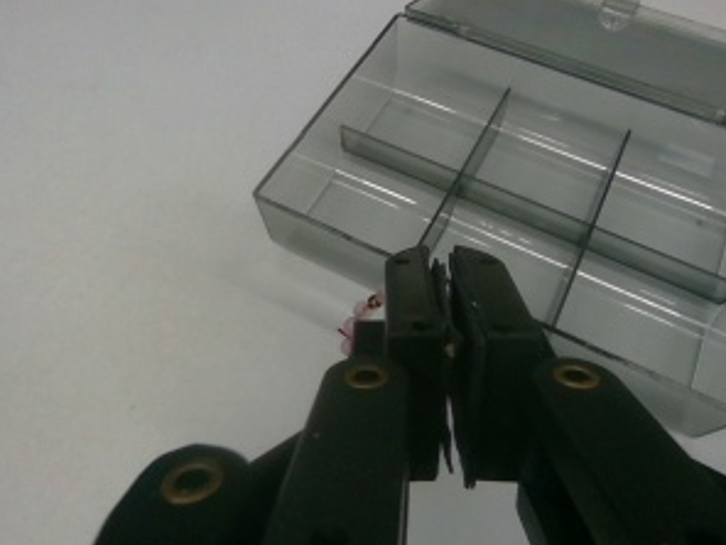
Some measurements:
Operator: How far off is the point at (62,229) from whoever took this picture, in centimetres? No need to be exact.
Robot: Approx. 25cm
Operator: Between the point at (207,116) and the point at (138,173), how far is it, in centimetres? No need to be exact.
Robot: Approx. 5cm
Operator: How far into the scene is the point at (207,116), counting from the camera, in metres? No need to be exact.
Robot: Approx. 0.28m
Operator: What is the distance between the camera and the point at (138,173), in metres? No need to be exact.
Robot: Approx. 0.27m
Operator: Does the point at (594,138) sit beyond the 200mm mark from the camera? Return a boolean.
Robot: True
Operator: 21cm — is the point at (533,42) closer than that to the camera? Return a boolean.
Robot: False
